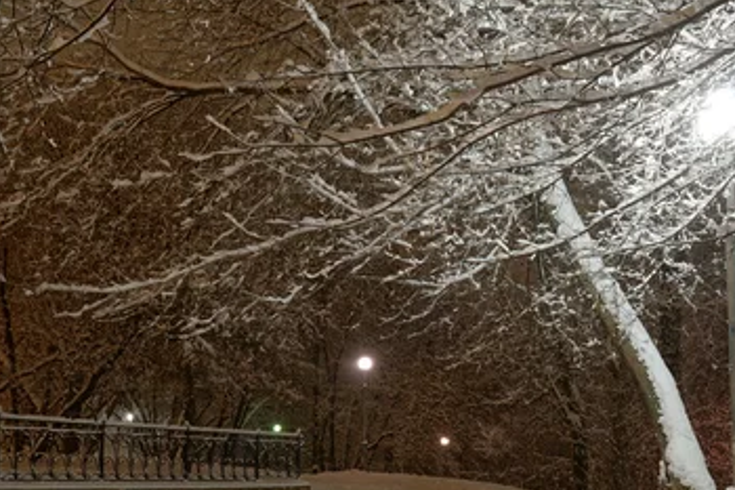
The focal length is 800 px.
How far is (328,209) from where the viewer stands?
35.2ft

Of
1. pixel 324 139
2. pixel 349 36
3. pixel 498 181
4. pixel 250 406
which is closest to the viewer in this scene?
pixel 324 139

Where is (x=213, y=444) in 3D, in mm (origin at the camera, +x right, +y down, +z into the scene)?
(-3290, 4291, 17153)

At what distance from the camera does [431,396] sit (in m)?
31.5

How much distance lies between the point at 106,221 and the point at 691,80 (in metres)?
12.2

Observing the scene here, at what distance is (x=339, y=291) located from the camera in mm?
20745

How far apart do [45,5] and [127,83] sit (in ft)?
13.3

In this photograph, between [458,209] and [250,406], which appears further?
[250,406]

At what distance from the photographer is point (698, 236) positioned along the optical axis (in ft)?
18.1

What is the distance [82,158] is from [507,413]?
2516 cm

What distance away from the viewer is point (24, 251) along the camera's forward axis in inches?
737

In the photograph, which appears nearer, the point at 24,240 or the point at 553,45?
the point at 553,45

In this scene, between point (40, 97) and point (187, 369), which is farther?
point (187, 369)

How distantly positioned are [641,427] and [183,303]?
1621 centimetres

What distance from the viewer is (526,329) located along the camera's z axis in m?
20.6

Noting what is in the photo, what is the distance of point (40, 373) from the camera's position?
2077cm

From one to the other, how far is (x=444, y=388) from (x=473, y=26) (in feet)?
84.3

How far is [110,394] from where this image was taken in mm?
23429

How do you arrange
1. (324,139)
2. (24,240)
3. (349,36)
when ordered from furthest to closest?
(24,240), (349,36), (324,139)

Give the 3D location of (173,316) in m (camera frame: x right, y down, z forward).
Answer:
(-3.35, 1.26, 14.15)

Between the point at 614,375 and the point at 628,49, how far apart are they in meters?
20.4

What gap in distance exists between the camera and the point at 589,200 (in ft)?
53.6

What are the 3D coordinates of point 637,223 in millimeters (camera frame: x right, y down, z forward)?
(2404, -188, 6958)
